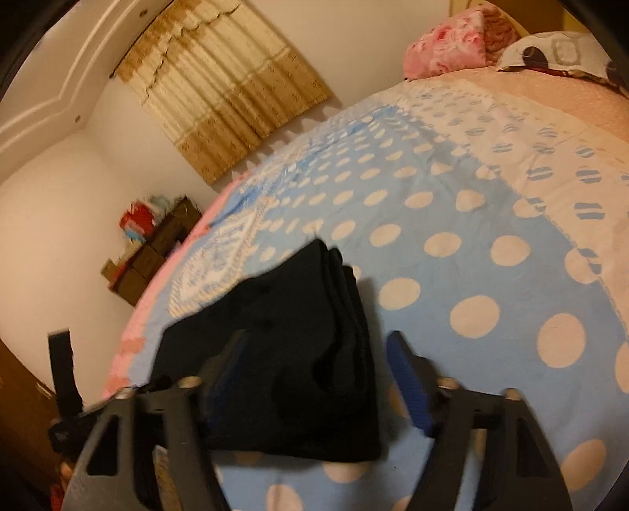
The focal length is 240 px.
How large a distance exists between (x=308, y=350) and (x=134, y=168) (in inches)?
121.63

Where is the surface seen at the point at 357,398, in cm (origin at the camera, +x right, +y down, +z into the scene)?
(2.0, 6.5, 10.9)

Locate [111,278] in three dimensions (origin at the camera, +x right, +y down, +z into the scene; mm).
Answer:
(-1953, 72, 1664)

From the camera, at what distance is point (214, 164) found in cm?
202.7

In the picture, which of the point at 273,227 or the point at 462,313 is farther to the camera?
the point at 273,227

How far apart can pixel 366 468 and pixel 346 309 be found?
3.92 inches

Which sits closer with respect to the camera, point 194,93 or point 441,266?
point 441,266

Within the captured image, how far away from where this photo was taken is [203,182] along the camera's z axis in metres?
2.217

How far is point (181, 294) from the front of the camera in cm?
50.8

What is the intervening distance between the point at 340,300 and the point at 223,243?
1.515 ft

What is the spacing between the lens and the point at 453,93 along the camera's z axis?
1.264ft

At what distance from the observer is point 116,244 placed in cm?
184.8

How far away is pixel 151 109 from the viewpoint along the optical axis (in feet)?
5.132

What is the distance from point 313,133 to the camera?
1.015 meters

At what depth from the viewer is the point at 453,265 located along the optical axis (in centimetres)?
15.5

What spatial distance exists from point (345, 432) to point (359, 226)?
203mm

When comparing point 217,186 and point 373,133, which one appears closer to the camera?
point 373,133

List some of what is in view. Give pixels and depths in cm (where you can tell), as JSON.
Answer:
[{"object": "bedspread", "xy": [471, 256], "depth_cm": 15.0}, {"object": "pillow", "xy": [558, 51]}, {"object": "pants", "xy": [307, 353], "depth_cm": 13.2}]
